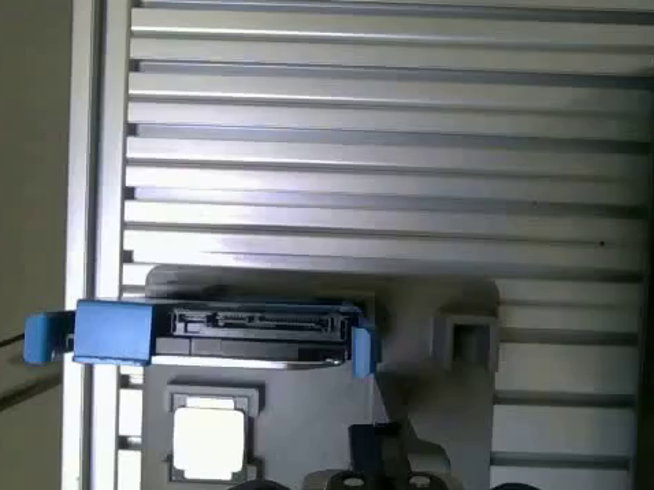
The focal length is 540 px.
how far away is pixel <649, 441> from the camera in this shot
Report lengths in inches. It's roughly 12.6 in from the lens.
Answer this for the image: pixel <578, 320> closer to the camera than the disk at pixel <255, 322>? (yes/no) No
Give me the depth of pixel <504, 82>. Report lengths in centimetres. 34.5 cm or so.
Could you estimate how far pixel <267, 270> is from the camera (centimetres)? The depth is 34.1 cm.
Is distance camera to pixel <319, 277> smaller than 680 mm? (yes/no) Yes
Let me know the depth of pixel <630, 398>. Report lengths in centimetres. About 33.2 cm from the camera.
